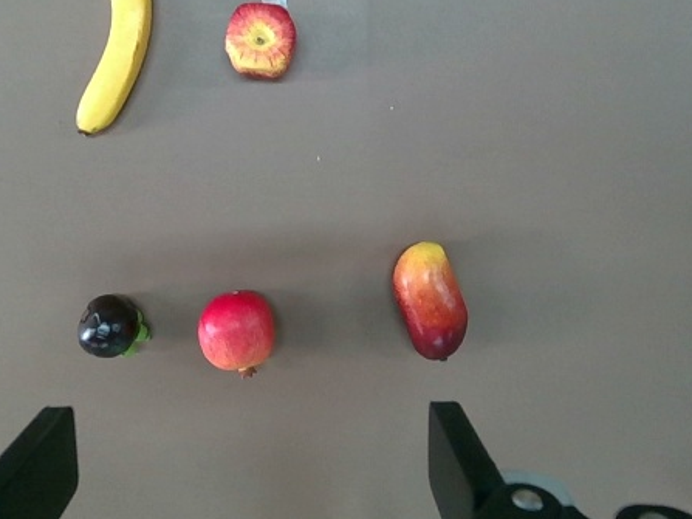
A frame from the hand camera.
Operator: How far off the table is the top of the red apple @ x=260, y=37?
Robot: 6.0 cm
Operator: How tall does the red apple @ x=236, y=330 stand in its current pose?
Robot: 6.6 cm
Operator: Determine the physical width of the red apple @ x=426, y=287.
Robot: 6.0 cm
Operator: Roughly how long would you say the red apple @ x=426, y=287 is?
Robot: 11.3 cm
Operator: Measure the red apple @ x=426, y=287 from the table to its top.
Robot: 5.7 cm
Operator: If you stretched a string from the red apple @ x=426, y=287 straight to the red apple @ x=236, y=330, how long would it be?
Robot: 18.9 cm
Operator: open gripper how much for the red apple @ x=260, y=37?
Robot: 6.3 cm
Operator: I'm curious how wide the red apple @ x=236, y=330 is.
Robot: 7.5 cm
